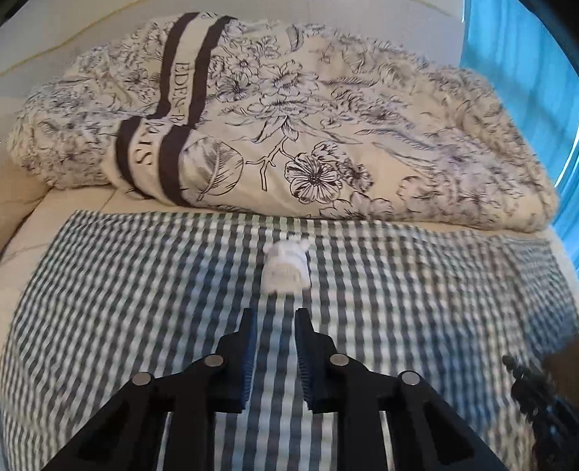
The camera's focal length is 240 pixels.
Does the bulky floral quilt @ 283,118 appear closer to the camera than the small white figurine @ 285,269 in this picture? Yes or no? No.
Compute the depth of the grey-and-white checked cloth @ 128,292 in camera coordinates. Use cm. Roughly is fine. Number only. 23
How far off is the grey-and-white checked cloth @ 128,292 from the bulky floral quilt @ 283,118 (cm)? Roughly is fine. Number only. 35
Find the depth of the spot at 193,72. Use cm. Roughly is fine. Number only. 41
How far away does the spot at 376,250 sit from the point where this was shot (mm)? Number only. 292
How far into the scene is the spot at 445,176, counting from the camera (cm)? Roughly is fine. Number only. 30
